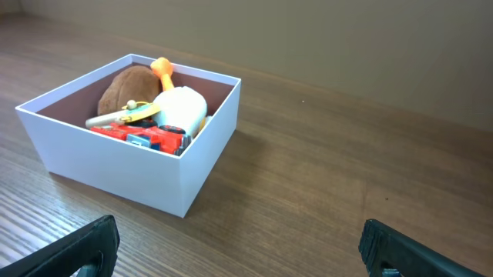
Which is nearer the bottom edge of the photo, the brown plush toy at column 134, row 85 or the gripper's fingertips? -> The gripper's fingertips are nearer the bottom of the photo than the brown plush toy at column 134, row 85.
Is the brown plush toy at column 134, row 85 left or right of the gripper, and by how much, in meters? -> 0.146 m to the left, approximately.
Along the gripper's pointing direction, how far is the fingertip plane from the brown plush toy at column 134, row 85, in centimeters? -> The brown plush toy at column 134, row 85 is 25.4 cm ahead.
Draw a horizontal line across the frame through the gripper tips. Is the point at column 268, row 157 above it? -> Yes.
